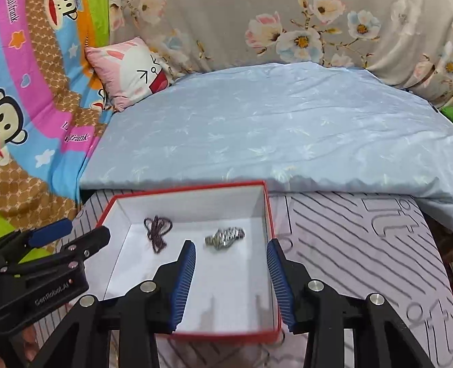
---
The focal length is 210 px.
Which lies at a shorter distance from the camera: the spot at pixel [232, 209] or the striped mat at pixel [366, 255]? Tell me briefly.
The striped mat at pixel [366, 255].

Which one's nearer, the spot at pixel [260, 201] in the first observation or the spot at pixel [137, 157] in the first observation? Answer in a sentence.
The spot at pixel [260, 201] in the first observation sits closer.

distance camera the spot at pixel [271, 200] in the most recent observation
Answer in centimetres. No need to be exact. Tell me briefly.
Roughly 32 cm.

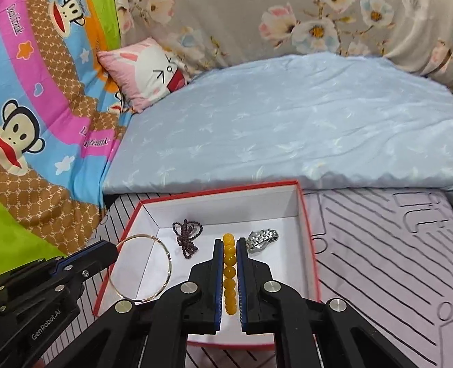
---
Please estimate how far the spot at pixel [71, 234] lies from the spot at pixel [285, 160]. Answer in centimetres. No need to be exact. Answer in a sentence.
They're about 49 cm apart.

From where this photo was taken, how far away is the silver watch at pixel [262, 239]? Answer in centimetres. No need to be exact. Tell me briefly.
Depth: 25 cm.

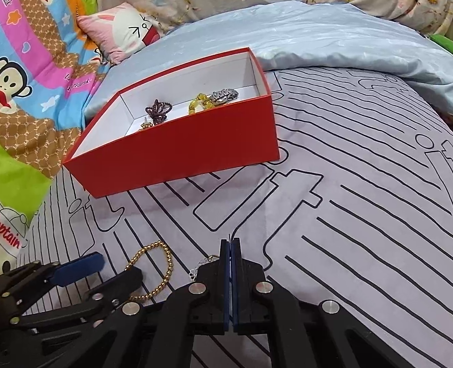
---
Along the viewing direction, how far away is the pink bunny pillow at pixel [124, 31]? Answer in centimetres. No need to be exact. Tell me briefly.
Looks like 68 cm.

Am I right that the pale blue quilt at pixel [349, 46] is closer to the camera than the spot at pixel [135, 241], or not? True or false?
False.

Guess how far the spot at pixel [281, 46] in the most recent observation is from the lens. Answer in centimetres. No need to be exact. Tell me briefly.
Depth: 31 cm.

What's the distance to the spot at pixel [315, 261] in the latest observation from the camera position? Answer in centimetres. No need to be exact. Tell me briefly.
About 13 cm from the camera.

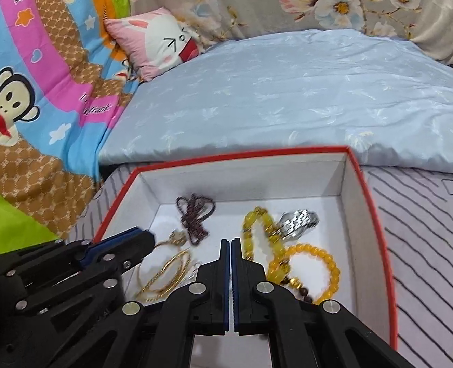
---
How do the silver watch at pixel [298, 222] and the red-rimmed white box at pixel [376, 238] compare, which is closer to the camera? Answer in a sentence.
The red-rimmed white box is closer to the camera.

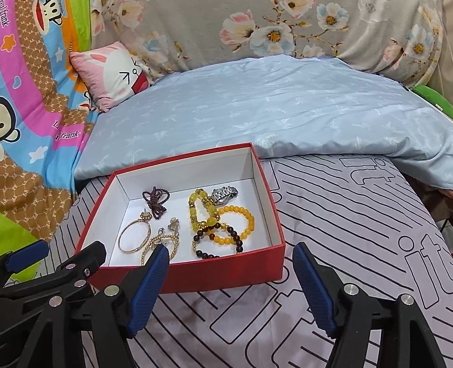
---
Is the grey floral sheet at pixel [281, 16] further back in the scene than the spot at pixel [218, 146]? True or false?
True.

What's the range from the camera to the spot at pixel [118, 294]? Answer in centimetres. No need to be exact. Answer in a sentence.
Its depth is about 7 cm.

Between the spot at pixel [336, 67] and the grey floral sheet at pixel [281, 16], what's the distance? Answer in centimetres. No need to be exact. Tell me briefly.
roughly 36 cm

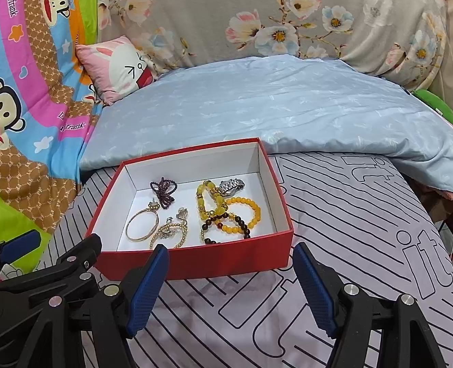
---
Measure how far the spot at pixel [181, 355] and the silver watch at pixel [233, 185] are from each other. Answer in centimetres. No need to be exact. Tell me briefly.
About 24 cm.

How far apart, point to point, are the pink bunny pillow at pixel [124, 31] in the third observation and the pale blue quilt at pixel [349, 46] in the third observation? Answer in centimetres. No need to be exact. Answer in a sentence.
My estimate is 90 cm.

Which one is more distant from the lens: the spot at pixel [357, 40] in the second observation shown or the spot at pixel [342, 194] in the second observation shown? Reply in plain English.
The spot at pixel [357, 40] in the second observation shown, by depth.

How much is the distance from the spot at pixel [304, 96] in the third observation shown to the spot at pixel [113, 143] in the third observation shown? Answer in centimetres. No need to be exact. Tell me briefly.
Roughly 23 cm in a straight line.

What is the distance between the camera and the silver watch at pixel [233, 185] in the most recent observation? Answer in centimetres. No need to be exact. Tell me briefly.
31 cm.

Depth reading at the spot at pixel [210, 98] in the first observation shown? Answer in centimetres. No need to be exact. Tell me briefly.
About 67 cm from the camera.

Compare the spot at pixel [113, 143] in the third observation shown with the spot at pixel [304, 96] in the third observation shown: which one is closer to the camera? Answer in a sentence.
Pretty sure it's the spot at pixel [113, 143] in the third observation shown.

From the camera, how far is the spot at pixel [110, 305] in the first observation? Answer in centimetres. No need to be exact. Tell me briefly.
Somewhere near 7 cm.

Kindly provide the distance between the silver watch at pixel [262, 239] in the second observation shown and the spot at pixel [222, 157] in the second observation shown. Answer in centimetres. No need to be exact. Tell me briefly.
Around 18 cm.

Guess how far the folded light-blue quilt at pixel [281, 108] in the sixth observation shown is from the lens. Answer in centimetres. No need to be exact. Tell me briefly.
Estimated at 48 cm.

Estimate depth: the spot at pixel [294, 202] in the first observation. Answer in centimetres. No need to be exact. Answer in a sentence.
Its depth is about 31 cm.

